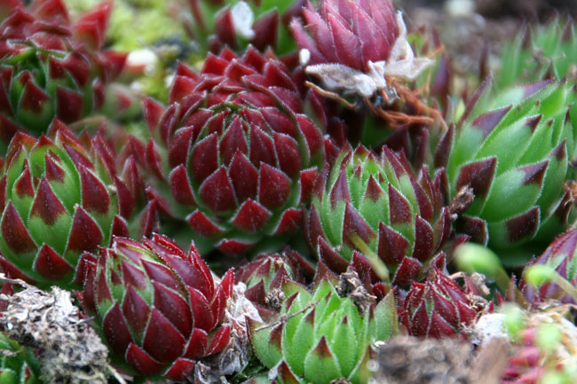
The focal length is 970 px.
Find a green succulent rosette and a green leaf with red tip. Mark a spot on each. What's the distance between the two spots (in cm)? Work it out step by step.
Green succulent rosette: at (378, 214), depth ~ 17.6 cm
Green leaf with red tip: at (299, 340), depth ~ 16.4 cm
Gap in the image plane ~ 2.6 cm
Depth gap = 17.6 - 16.4 = 1.2 cm
Distance = sqrt(gap in the image plane**2 + depth gap**2) = sqrt(2.6**2 + 1.2**2) = 2.9 cm
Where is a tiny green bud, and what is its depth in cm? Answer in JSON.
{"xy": [477, 259], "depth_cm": 15.6}
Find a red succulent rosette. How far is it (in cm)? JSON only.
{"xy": [239, 147], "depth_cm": 18.7}
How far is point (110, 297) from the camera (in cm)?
16.4
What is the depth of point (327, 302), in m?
0.166
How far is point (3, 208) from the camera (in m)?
0.182
